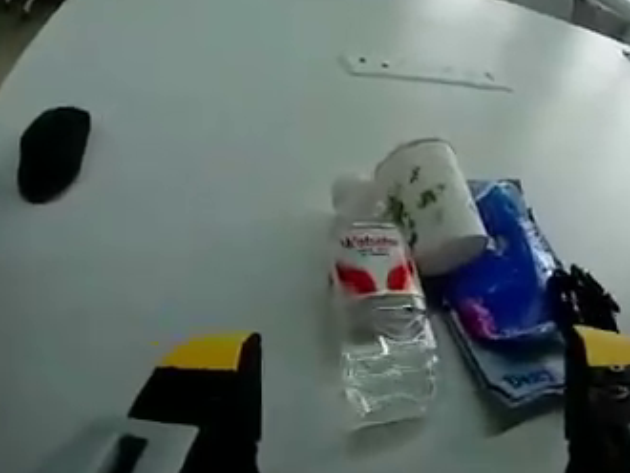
1. checking depth order, the white strip at column 428, row 71 or the white table at column 231, row 69 nearer the camera?
The nearer to the camera, of the white strip at column 428, row 71 and the white table at column 231, row 69, is the white table.
2. From where this photo was taken, how far away is the printed paper cup at column 434, row 205? A rough figure will do.
The image puts the printed paper cup at column 434, row 205 at a depth of 26 cm.
3. Quick check: how far is the spot at column 504, row 60 from the spot at column 545, row 285? A rough figure will do.
A straight line from the spot at column 504, row 60 to the spot at column 545, row 285 would be 56 cm long.
4. Please tell me the depth of the blue packet at column 503, row 287 as seen from the camera. A rough figure will do.
The blue packet at column 503, row 287 lies at roughly 28 cm from the camera.
5. Which sits in front relative to the camera, the spot at column 594, row 391 or the spot at column 338, row 210?
Of the two, the spot at column 594, row 391 and the spot at column 338, row 210, the one nearest the camera is the spot at column 594, row 391.
